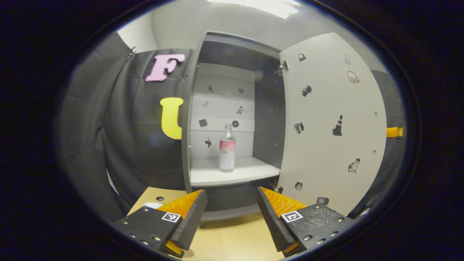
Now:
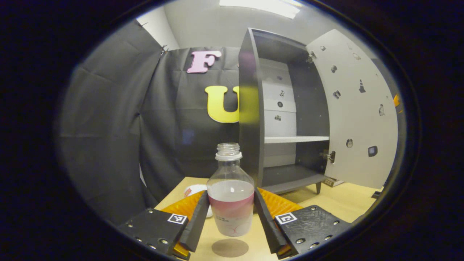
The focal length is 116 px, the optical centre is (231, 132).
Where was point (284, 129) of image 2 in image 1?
[237, 151]
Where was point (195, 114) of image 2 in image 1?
[150, 129]
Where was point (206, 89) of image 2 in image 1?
[161, 101]
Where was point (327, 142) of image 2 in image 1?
[277, 176]
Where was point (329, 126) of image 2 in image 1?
[282, 160]
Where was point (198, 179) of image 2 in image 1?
[159, 190]
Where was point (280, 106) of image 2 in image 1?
[235, 125]
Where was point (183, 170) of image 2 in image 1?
[145, 181]
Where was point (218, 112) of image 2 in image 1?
[171, 127]
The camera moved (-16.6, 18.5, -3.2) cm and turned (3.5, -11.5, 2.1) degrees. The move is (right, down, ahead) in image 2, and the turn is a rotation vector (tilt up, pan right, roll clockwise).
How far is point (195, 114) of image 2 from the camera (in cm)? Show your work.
Match in image 1: (150, 129)
Lens distortion: too large to triangulate
Depth by eye ≈ 78.5 cm
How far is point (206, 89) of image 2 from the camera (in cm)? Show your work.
Match in image 1: (161, 101)
Lens distortion: too large to triangulate
Depth by eye ≈ 81.8 cm
